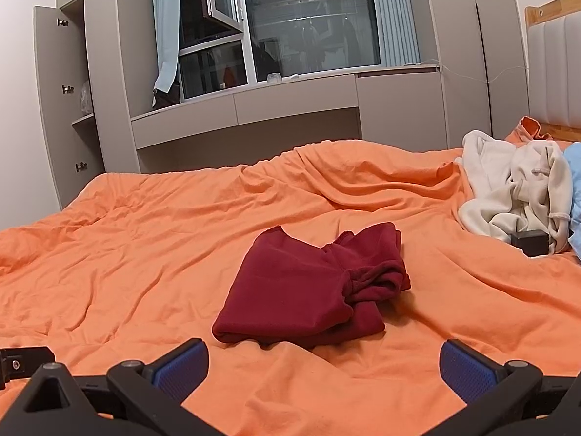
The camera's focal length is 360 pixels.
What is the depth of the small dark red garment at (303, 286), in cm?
48.7
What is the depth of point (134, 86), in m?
1.896
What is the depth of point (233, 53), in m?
2.386
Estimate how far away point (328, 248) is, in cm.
57.9
